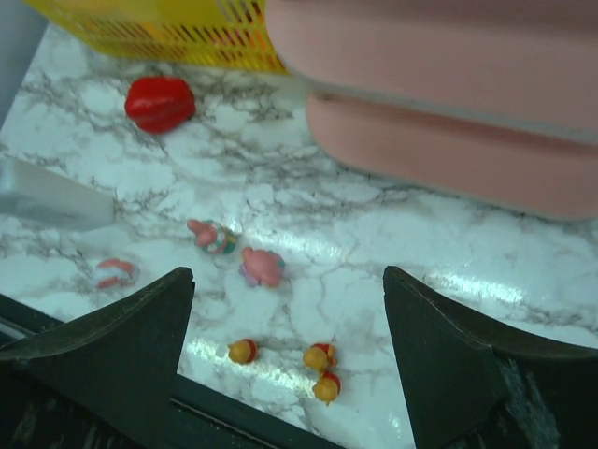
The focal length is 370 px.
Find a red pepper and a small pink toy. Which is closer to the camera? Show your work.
Red pepper: pixel (161, 102), depth ~ 51.3 cm
Small pink toy: pixel (263, 267), depth ~ 42.3 cm
Comparison: 42.3 < 51.3
Closer to the camera: small pink toy
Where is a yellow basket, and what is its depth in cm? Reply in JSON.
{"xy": [217, 33], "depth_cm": 46.4}
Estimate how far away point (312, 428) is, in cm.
42.2
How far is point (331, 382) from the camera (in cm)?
39.2
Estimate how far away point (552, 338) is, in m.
0.383
